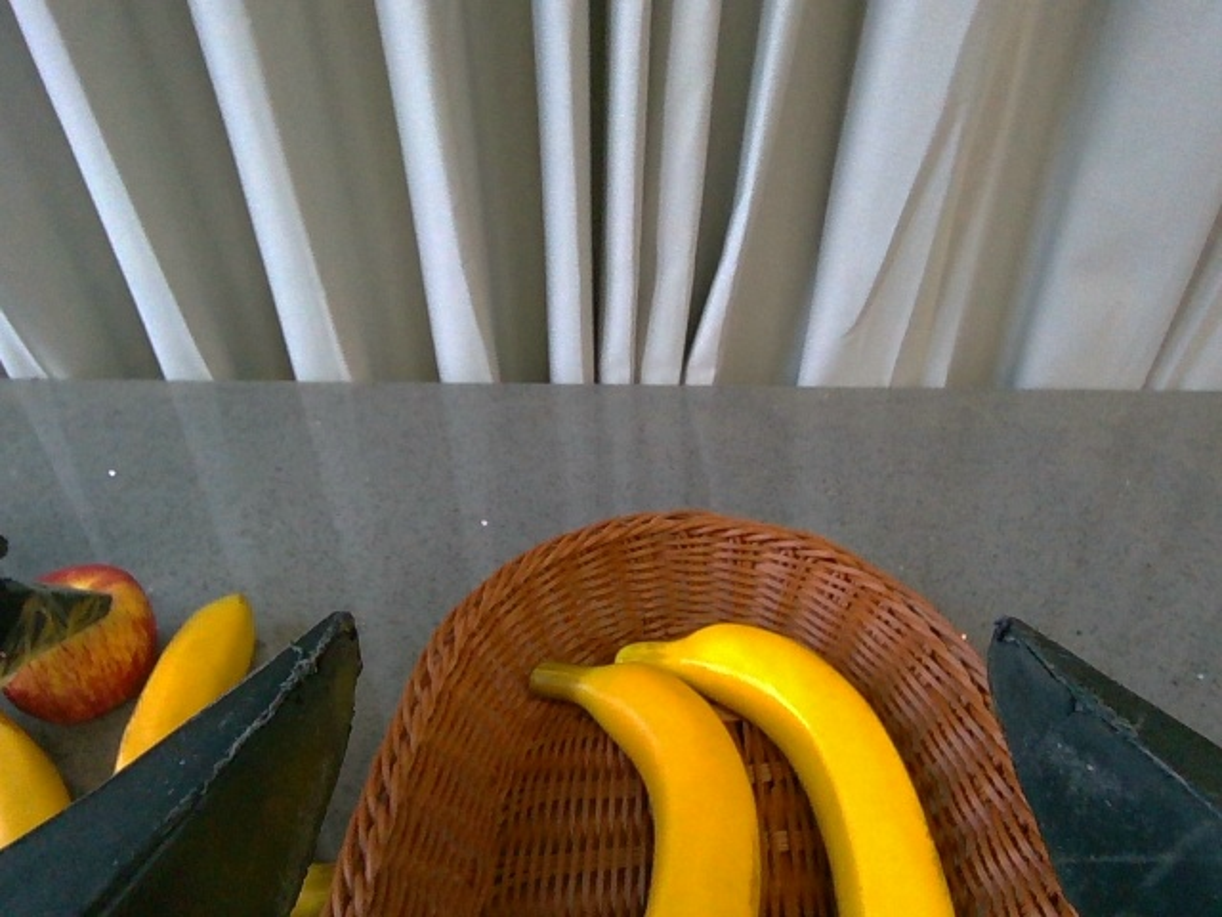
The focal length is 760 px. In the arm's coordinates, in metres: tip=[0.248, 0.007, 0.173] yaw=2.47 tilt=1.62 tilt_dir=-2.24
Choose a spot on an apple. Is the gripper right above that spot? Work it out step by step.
Apple: at (100, 667)
Going straight down, the gripper lands: below the image
Gap right in the image ≈ -0.258 m
Gap up in the image ≈ 0.199 m
Image right, in the arm's axes = (cos(yaw), sin(yaw)) = (cos(2.47), sin(2.47)) = (-0.783, 0.622)
Image up, in the arm's axes = (-sin(yaw), cos(yaw)) = (-0.622, -0.783)
Move = gap right × image right + gap up × image up = -0.258 × (-0.783, 0.622) + 0.199 × (-0.622, -0.783) = (0.078, -0.316) m
Goal = tip + move = (0.248, 0.007) + (0.078, -0.316) = (0.326, -0.309) m
Distance to move = √(0.078² + (-0.316)²) = 0.325 m
Lined up (within 0.02 m)? 0.325 ≥ 0.02, so no
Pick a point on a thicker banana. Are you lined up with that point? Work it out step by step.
Thicker banana: at (205, 660)
Going straight down, the gripper lands: below the image
Gap right in the image ≈ -0.208 m
Gap up in the image ≈ 0.202 m
Image right, in the arm's axes = (cos(yaw), sin(yaw)) = (cos(2.47), sin(2.47)) = (-0.783, 0.622)
Image up, in the arm's axes = (-sin(yaw), cos(yaw)) = (-0.622, -0.783)
Move = gap right × image right + gap up × image up = -0.208 × (-0.783, 0.622) + 0.202 × (-0.622, -0.783) = (0.037, -0.288) m
Goal = tip + move = (0.248, 0.007) + (0.037, -0.288) = (0.285, -0.281) m
Distance to move = √(0.037² + (-0.288)²) = 0.290 m
Lined up (within 0.02 m)? 0.290 ≥ 0.02, so no
